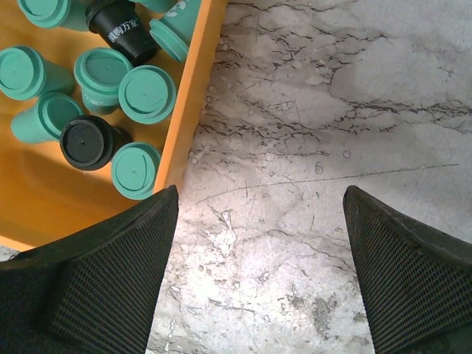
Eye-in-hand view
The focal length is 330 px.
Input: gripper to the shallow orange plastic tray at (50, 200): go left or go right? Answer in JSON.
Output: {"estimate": "left"}
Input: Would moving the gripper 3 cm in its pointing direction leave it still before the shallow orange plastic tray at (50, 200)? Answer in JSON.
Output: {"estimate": true}
